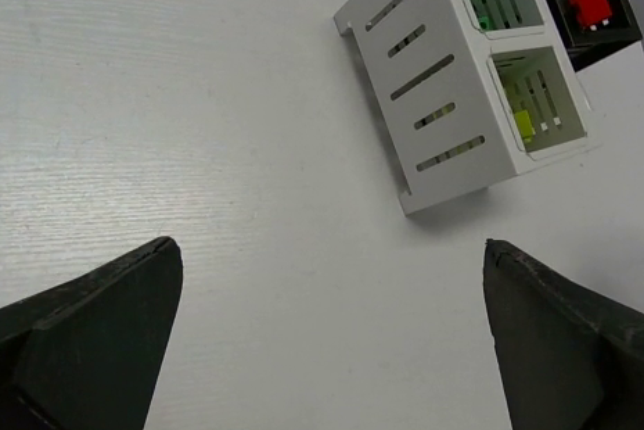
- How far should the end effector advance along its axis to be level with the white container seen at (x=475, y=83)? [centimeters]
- 21.1 centimeters
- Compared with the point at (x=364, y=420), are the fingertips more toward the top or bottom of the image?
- top
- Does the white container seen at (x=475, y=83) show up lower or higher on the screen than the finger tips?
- higher
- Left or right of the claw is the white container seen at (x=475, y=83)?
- right
